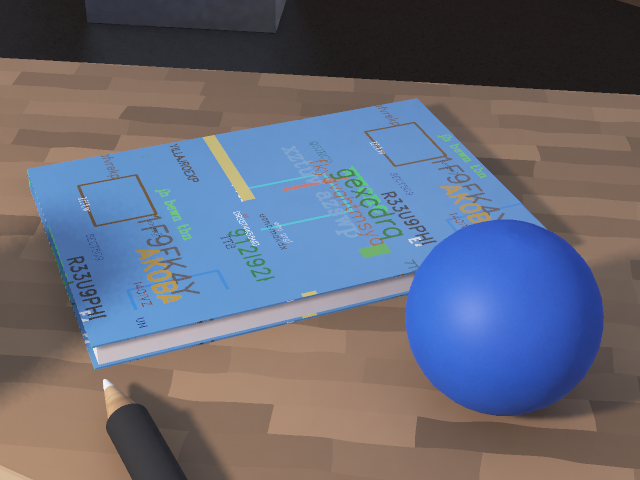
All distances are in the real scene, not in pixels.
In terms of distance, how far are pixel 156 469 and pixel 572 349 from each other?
0.479 feet

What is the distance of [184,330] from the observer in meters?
0.45

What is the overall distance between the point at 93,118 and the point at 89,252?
0.14 meters

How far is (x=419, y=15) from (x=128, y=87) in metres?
2.44

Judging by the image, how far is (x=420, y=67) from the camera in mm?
2750

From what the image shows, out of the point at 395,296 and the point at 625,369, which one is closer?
the point at 625,369

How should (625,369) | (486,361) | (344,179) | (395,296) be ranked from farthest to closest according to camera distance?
1. (344,179)
2. (395,296)
3. (625,369)
4. (486,361)

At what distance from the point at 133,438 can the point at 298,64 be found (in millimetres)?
2413

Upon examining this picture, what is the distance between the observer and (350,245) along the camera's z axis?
496mm

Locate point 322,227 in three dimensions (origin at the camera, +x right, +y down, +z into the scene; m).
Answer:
(0.001, -0.006, 0.507)

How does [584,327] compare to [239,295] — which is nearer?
[584,327]

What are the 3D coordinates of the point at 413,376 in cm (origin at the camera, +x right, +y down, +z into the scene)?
(3.6, 5.3, 44.4)

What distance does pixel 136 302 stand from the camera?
461mm

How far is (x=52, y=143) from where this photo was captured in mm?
589

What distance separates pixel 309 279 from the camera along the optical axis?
1.558 feet

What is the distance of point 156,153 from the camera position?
1.830ft

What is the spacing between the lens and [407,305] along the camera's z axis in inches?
16.36
